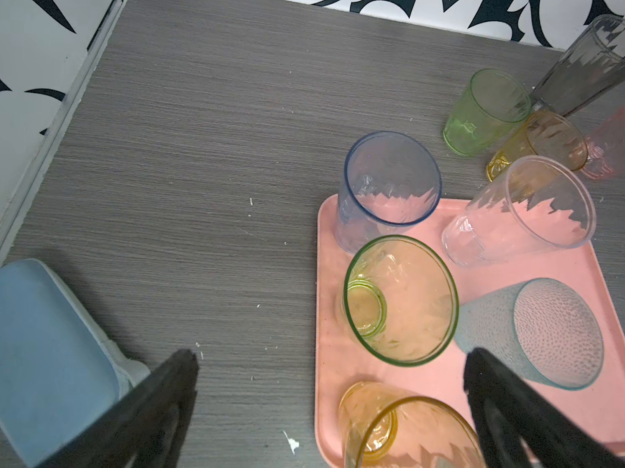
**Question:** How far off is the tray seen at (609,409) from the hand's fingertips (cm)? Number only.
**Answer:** 42.9

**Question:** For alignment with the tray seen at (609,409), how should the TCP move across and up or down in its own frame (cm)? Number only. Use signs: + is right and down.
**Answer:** 32.4, 25.2

